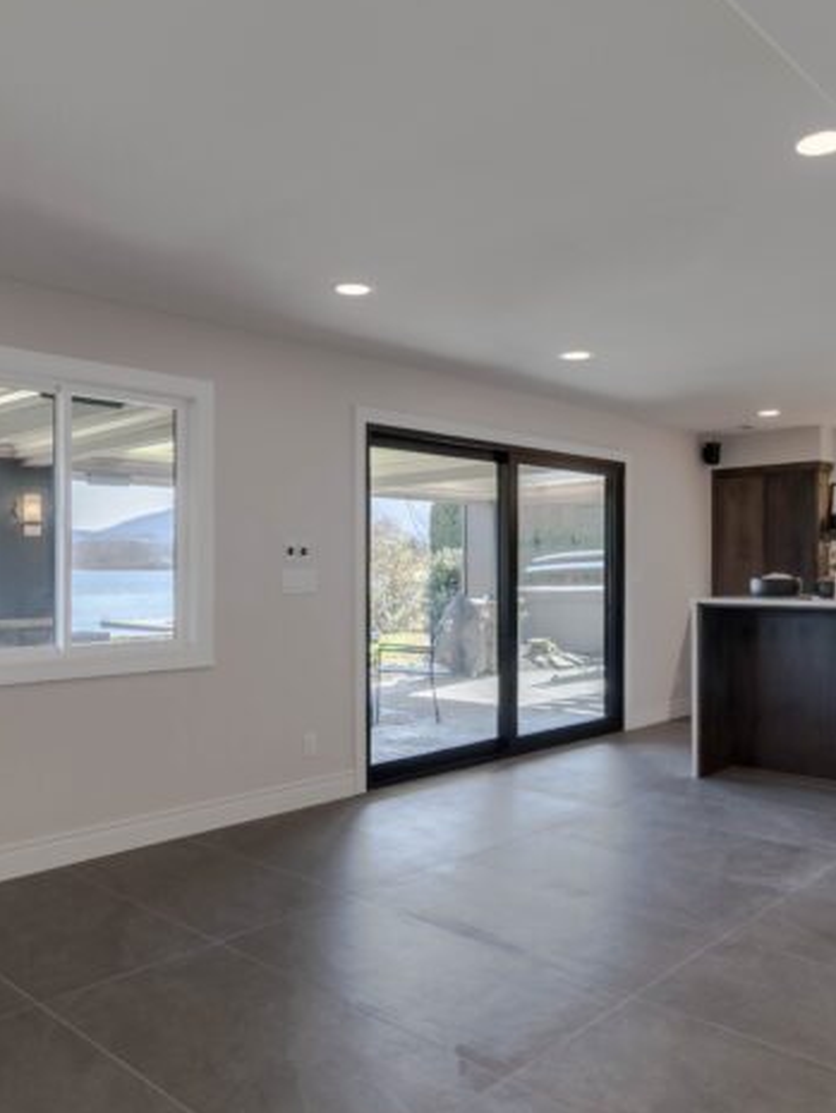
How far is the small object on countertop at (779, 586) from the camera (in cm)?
587.5
